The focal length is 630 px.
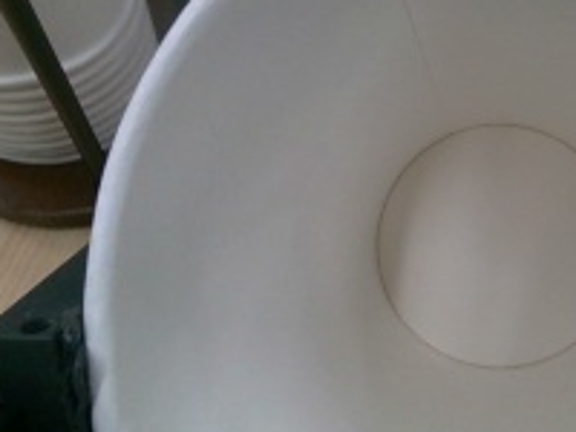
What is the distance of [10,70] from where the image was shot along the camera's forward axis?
194 mm

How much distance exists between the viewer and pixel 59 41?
0.629ft

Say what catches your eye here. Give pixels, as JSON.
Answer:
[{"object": "cup", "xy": [551, 234]}]

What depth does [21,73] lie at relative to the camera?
0.640 feet

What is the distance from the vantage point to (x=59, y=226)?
236mm

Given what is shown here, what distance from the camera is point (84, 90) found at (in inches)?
8.20

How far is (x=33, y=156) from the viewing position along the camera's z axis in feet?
0.761

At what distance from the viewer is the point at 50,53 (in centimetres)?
16.7
